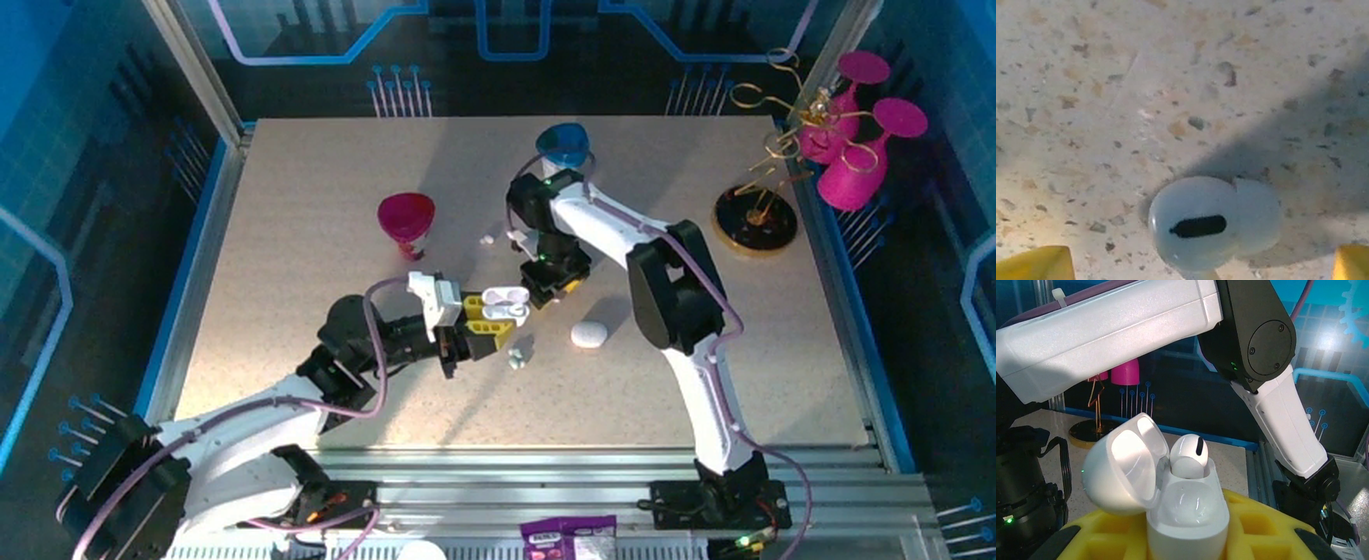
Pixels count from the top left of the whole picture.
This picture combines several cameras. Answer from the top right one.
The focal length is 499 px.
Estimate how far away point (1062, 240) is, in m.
0.10
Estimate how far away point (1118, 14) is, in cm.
7.2
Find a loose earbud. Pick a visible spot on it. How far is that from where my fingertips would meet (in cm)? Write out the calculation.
Where the fingertips would meet: pixel (1203, 270), depth: about 9.3 cm
Loose earbud: pixel (1213, 223), depth: about 8.1 cm
Ahead = object depth - fingertip depth = 8.1 - 9.3 = -1.2 cm
Right of the fingertips: about 0.2 cm
Down from the fingertips: about -1.2 cm
Total distance = sqrt(ahead^2 + right^2 + down^2) = sqrt((-1.2)^2 + 0.2^2 + (-1.2)^2) = 1.7 cm
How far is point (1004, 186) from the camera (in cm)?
9.1
